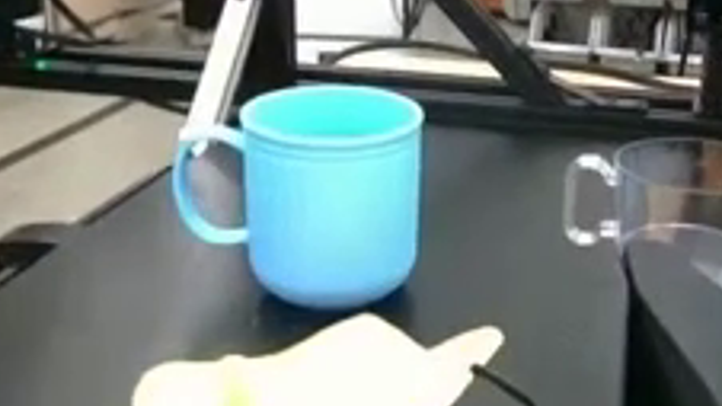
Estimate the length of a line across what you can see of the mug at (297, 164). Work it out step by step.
True size ≈ 10.8 cm
Edge pixels: (297, 87), (297, 302)
Size in pixels = 302 - 87 = 215 px
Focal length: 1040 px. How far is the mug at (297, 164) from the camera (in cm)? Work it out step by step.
Distance from the camera = focal length × true size / size in pixels = 1040 × 10.8 / 215 = 52.2 cm
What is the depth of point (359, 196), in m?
0.488
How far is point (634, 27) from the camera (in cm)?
268.1
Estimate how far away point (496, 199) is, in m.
0.659
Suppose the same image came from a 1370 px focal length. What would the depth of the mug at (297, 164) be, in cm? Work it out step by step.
Distance from the camera = focal length × true size / size in pixels = 1370 × 10.8 / 215 = 68.8 cm
